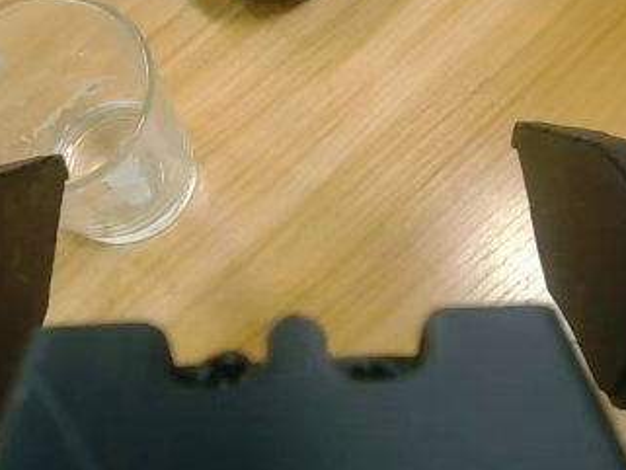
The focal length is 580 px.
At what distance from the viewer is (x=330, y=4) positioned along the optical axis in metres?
0.272

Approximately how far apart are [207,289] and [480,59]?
0.528 feet

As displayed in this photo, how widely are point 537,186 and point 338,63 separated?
6.70 inches

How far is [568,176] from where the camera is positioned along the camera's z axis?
103 mm

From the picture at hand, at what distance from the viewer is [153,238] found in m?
0.249

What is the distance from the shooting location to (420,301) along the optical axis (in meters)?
0.241

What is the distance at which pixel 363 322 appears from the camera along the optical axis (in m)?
0.240

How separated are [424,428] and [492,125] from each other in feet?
0.752

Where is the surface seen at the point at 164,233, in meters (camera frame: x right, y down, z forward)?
(-0.064, -0.001, 0.249)

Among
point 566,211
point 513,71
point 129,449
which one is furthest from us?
point 513,71

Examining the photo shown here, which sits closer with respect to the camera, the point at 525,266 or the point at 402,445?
the point at 402,445

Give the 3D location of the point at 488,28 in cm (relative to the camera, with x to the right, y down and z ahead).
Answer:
(8.2, -9.6, 26.8)

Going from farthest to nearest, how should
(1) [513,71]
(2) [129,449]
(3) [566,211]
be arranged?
(1) [513,71]
(3) [566,211]
(2) [129,449]

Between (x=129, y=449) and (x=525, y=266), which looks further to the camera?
(x=525, y=266)

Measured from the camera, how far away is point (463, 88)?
0.262m

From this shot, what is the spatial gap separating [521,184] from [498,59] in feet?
0.197

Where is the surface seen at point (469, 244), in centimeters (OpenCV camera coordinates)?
(6.5, 0.4, 24.6)

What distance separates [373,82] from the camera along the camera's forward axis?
26.3cm

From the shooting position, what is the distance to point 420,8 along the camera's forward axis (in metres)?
0.271

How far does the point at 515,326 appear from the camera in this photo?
0.057m

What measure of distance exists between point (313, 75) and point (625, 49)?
142 millimetres

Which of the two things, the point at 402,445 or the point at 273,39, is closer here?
the point at 402,445

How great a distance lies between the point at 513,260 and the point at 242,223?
11.4 cm
